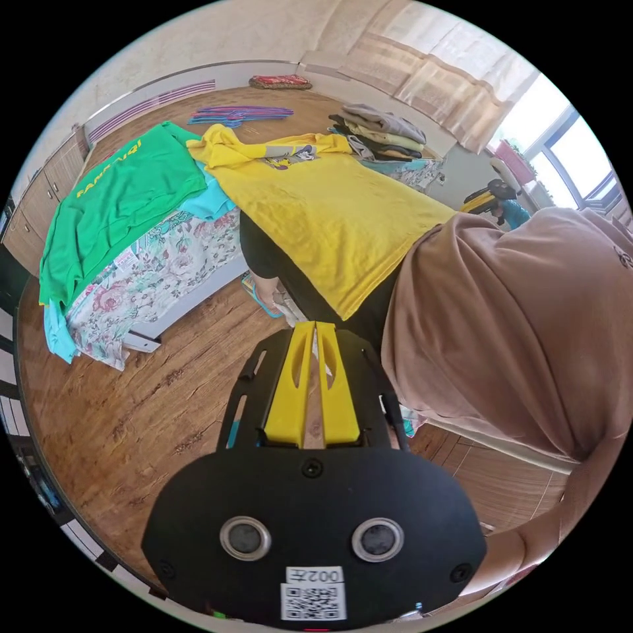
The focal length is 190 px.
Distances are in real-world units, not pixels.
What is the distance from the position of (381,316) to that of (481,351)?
0.520 ft

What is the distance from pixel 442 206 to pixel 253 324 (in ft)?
3.227

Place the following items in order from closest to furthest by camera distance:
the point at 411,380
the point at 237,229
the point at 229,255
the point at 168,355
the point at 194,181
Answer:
the point at 411,380 → the point at 194,181 → the point at 237,229 → the point at 229,255 → the point at 168,355

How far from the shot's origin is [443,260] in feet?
0.776

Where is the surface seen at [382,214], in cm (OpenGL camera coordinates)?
(14.7, 24.5, -37.1)

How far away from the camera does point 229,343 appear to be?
3.017ft

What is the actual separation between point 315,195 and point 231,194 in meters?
0.212

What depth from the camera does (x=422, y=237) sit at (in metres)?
0.308

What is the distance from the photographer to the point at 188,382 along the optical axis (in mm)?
806

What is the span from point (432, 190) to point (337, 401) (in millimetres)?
2404

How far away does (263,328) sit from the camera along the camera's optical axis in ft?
3.250

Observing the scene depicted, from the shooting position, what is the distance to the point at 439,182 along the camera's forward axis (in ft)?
4.667

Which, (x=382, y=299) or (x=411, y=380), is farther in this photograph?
(x=382, y=299)

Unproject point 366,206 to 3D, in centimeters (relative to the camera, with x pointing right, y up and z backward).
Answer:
(11.6, 27.9, -39.0)

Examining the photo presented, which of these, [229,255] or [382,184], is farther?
[229,255]

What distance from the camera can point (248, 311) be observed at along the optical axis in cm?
99.8

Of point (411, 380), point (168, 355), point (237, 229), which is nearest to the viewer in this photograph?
point (411, 380)

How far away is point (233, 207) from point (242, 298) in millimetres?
663

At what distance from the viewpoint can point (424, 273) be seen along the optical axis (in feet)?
0.854

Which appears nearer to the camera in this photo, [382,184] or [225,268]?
[382,184]

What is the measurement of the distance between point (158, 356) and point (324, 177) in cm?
115.5

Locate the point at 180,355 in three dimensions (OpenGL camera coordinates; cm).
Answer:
(-74.4, -18.2, -83.4)

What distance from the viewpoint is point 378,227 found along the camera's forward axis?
33.4 cm
